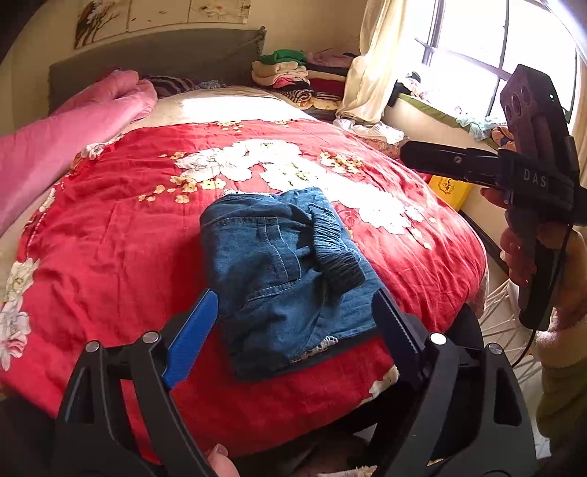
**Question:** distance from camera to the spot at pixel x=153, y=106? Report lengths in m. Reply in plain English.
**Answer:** Approximately 0.88 m.

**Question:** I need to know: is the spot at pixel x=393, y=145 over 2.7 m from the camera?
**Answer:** no

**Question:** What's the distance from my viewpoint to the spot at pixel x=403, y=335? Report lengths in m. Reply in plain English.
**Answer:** I'd estimate 0.08 m.

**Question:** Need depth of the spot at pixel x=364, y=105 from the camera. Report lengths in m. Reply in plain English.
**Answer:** 1.53 m, roughly.

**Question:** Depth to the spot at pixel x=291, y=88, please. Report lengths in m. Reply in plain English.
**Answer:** It's roughly 1.50 m from the lens.

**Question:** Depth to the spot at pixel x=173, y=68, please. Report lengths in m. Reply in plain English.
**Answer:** Its depth is about 1.30 m.

